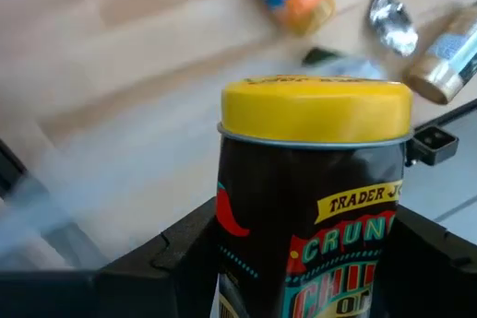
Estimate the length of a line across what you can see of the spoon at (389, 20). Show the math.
Physical size ≈ 3.4 cm
Opposite edges: (374, 28), (406, 13)
Size in the image = √((406 − 374)² + (28 − 13)²) = 35 px
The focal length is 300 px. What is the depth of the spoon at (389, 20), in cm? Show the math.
Distance from the camera = focal length × physical size / size in the image = 300 × 3.4 / 35 = 29.1 cm
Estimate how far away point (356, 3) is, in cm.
30.0
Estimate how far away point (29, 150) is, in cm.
25.0
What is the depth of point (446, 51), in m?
0.324
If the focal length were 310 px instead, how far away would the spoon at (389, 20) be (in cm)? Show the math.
Distance from the camera = focal length × physical size / size in the image = 310 × 3.4 / 35 = 30.1 cm
